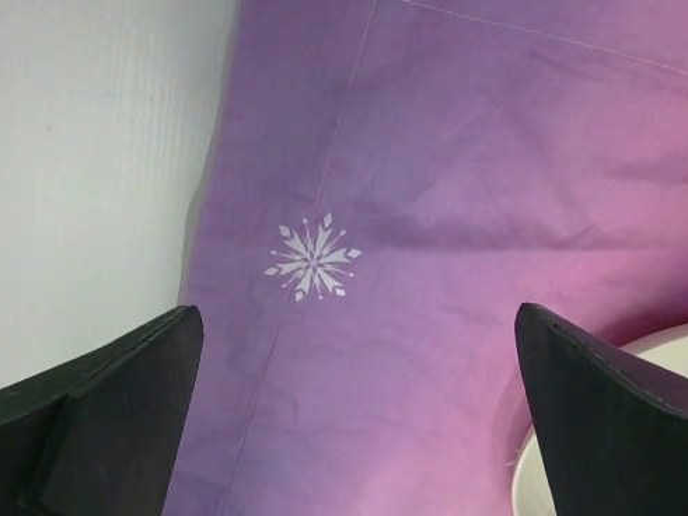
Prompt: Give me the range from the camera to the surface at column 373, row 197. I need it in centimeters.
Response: 23.5cm.

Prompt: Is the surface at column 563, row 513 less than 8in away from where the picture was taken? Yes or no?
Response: yes

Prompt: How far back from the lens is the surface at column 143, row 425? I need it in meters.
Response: That's 0.112m.

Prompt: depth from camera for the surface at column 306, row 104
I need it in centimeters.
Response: It's about 21.8cm away.

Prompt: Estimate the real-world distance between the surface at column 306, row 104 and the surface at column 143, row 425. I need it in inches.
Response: About 5.7in apart.

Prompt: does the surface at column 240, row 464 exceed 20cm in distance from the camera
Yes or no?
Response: yes

